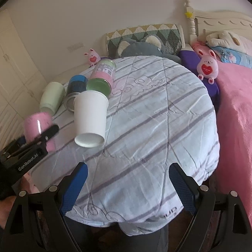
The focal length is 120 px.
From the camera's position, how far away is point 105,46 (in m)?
0.947

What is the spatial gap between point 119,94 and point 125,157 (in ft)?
0.555

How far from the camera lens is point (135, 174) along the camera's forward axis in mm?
158

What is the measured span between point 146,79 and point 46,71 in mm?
2009

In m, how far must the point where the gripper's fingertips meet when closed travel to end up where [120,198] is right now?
0.058

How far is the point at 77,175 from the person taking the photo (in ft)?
0.295

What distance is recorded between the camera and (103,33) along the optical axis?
0.990 meters

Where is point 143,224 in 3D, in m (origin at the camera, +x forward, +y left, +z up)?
(0.171, -0.032, -0.187)

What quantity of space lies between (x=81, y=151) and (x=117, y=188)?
10.1 centimetres

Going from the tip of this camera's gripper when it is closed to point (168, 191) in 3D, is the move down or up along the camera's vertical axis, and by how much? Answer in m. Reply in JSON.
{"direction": "down", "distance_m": 0.042}

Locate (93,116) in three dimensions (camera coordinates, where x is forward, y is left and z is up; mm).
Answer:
(189, 52, 16)

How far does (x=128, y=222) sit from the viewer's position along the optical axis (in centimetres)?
13.0

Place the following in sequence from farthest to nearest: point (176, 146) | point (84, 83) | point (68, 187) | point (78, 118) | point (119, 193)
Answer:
point (84, 83) → point (78, 118) → point (176, 146) → point (119, 193) → point (68, 187)

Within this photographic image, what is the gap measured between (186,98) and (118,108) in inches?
5.69

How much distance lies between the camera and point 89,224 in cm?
21.2

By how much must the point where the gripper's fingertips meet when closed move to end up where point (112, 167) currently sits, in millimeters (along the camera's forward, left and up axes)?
(48, 25, -19)

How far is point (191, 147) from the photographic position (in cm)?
16.1

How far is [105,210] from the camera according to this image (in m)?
0.138

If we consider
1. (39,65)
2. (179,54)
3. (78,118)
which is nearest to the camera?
(78,118)

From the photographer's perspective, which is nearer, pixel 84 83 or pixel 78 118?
pixel 78 118

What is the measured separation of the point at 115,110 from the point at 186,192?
214 mm

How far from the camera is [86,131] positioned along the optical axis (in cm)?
17.4

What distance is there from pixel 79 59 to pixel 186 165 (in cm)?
165.8

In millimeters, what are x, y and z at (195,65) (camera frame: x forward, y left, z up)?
(542, -400, 357)

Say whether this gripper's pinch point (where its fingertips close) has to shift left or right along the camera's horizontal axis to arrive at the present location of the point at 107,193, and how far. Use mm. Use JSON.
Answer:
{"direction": "left", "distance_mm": 30}

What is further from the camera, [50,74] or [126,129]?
[50,74]

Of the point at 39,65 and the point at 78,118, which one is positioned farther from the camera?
the point at 39,65
